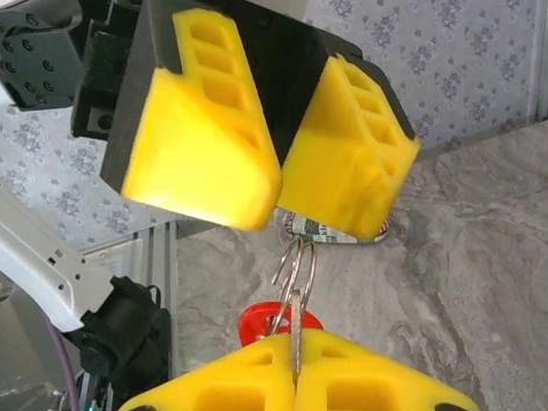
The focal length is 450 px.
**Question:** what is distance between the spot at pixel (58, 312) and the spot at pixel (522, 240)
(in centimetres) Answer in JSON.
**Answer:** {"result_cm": 56.8}

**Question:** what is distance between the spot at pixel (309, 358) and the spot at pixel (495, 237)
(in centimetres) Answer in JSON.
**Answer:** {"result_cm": 60.8}

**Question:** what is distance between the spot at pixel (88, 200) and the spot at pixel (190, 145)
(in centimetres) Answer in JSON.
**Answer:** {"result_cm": 73.9}

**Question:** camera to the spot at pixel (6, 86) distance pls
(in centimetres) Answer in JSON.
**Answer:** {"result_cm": 26.5}

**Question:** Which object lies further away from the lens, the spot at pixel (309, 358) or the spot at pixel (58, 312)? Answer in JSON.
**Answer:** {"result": "spot at pixel (58, 312)"}

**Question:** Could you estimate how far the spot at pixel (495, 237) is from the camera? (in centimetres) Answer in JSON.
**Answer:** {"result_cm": 60.8}

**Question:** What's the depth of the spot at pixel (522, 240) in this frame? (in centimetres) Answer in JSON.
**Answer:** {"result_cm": 59.3}

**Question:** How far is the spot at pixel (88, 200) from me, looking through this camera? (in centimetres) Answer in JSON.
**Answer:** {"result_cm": 77.5}

